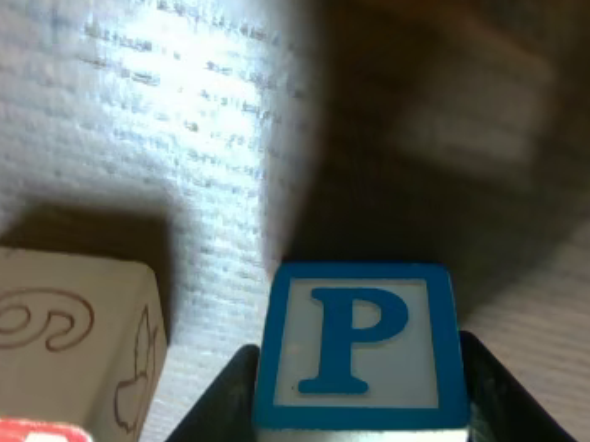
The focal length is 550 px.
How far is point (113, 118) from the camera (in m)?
0.079
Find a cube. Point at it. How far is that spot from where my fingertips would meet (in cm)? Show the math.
Where the fingertips would meet: pixel (342, 384), depth ≈ 9.5 cm
Cube: pixel (361, 402), depth ≈ 7.5 cm
Ahead = object depth - fingertip depth = 7.5 - 9.5 = -2.0 cm
Right of the fingertips ≈ 0.3 cm
Down from the fingertips ≈ -0.5 cm
Total distance = sqrt(ahead^2 + right^2 + down^2) = sqrt((-2.0)^2 + 0.3^2 + (-0.5)^2) = 2.1 cm
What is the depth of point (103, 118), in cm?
7.9
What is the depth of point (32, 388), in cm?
8.0
